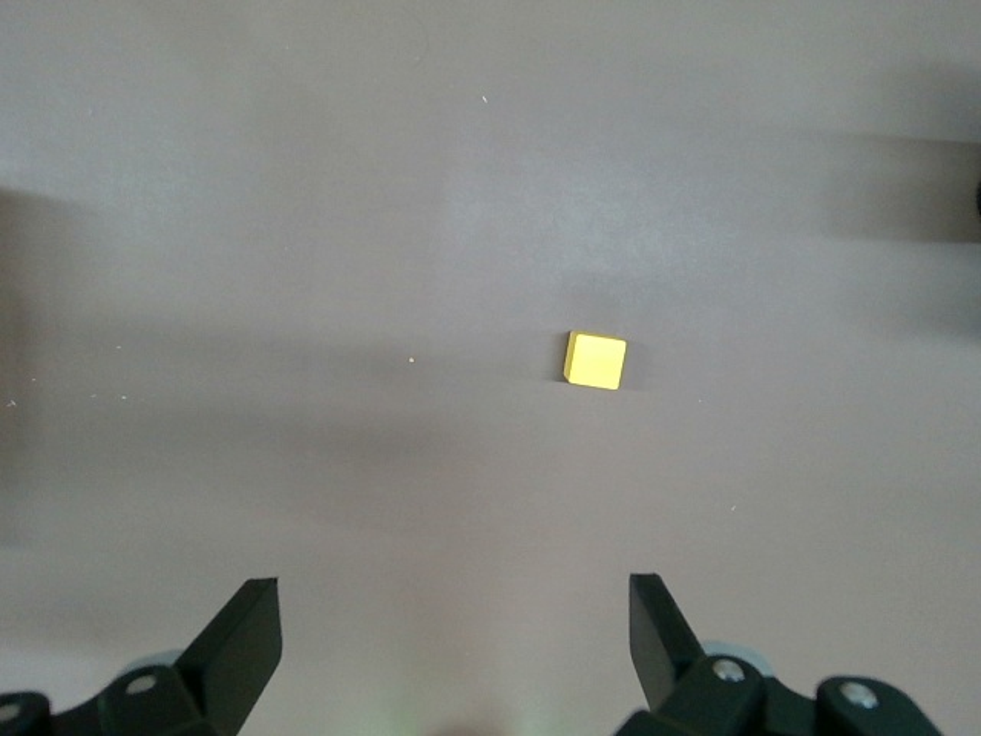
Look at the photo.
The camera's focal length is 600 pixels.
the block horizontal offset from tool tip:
right: 0.113 m
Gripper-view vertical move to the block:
up
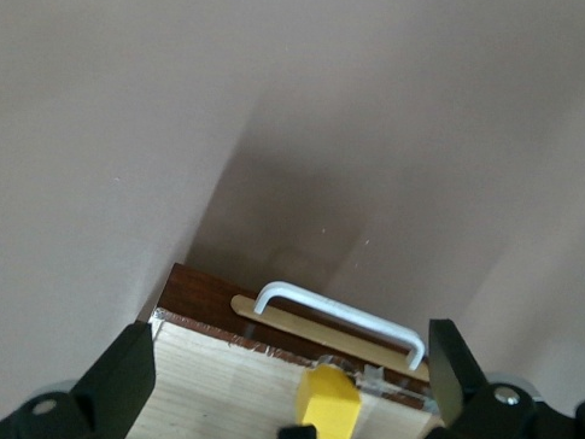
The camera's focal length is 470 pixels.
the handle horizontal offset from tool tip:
left: 0.024 m
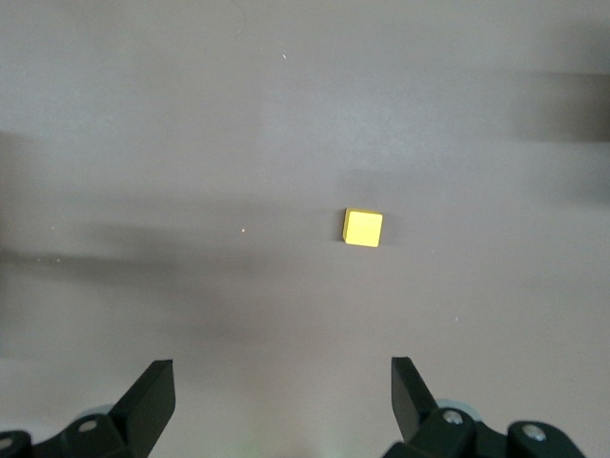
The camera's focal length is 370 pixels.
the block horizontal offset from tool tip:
right: 0.099 m
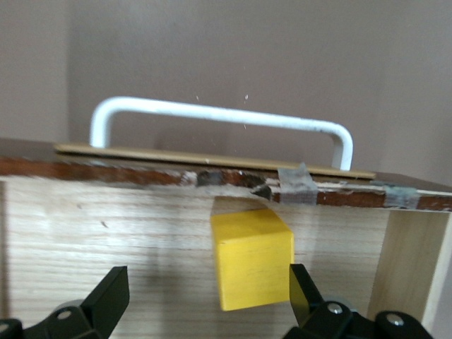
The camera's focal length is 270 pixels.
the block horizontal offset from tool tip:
right: 0.026 m
